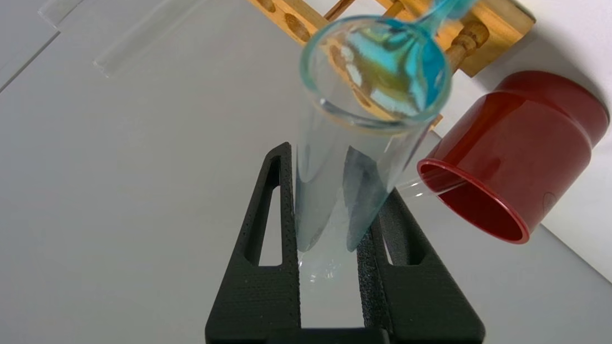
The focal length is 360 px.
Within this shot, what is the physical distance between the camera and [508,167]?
0.208m

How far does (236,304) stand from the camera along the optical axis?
2.83 inches

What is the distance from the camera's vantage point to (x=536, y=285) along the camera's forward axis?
41.5 centimetres

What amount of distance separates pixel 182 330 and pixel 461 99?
0.374 meters

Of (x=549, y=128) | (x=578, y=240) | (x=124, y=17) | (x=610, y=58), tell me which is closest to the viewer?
(x=610, y=58)

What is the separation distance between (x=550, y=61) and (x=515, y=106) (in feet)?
0.113

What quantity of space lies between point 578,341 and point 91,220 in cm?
56.7

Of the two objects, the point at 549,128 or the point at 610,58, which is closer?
the point at 610,58

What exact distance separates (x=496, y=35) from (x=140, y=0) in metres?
0.400

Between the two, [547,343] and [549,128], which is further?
[547,343]

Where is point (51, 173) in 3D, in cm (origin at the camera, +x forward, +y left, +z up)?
(40.4, 29.9, -0.1)

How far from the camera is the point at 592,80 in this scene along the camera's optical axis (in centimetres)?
20.9

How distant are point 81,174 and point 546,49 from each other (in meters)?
0.453

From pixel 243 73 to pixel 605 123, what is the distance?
13.23 inches

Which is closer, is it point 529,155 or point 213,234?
point 529,155

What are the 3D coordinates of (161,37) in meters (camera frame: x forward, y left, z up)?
(0.421, 0.175, 0.163)

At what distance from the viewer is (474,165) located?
210 mm

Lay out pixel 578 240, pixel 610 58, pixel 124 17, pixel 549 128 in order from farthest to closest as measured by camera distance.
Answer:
pixel 124 17 → pixel 578 240 → pixel 549 128 → pixel 610 58

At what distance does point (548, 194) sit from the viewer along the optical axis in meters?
0.215

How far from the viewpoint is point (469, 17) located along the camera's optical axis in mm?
216

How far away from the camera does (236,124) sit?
16.38 inches

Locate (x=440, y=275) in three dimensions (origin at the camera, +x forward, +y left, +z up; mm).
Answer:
(79, -29, -22)

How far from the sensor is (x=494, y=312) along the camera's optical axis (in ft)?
1.345
